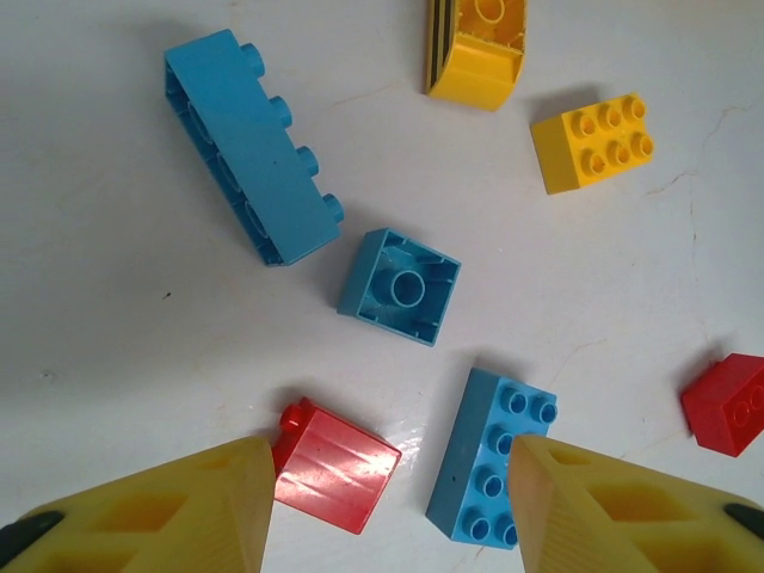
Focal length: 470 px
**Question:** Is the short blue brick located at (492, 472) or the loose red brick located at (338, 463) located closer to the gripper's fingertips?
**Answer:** loose red brick

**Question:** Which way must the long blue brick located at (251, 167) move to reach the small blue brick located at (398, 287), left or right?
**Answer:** right

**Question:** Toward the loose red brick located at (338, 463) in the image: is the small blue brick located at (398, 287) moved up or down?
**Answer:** down

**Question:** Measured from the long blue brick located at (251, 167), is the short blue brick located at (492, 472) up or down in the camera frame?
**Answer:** down

